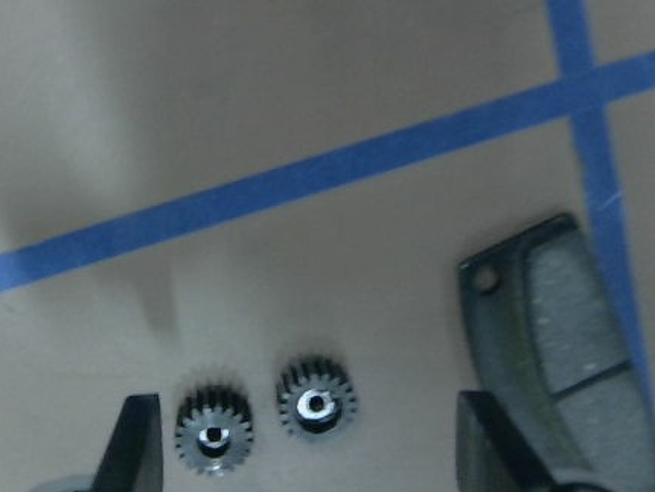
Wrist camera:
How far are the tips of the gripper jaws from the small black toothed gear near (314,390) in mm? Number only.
37
